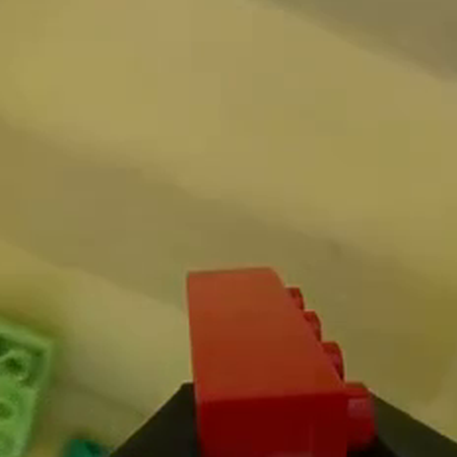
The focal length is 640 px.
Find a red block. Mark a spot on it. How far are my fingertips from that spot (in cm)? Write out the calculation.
Where the fingertips would meet: pixel (283, 412), depth ≈ 10.9 cm
Red block: pixel (272, 420), depth ≈ 7.9 cm
Ahead = object depth − fingertip depth = 7.9 − 10.9 = -3.0 cm
Right of the fingertips ≈ -0.4 cm
Down from the fingertips ≈ -0.4 cm
Total distance = √(ahead² + right² + down²) = √((-3.0)² + (-0.4)² + (-0.4)²) = 3.1 cm
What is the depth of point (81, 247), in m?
0.196
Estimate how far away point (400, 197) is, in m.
0.181
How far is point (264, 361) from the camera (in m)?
0.088
